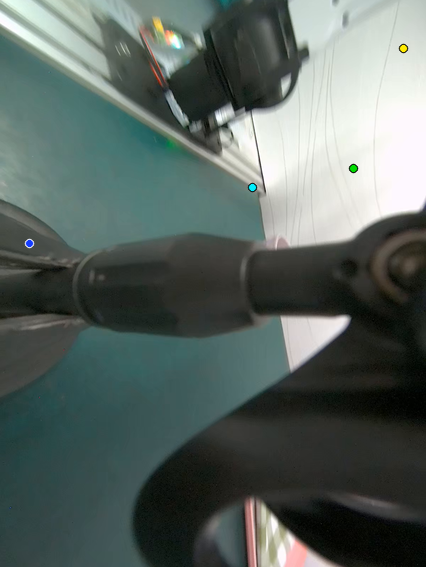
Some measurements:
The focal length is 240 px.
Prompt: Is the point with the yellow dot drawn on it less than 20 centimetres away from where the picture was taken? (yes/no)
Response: no

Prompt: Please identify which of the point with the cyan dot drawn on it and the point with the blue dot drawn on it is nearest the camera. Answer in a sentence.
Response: Going with the point with the blue dot drawn on it.

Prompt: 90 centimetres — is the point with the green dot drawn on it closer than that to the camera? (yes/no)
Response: yes

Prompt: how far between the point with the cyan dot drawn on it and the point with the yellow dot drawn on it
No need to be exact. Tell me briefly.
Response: 36 centimetres or so.

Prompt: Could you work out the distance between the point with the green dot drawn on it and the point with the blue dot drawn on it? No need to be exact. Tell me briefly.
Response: Roughly 59 centimetres in a straight line.

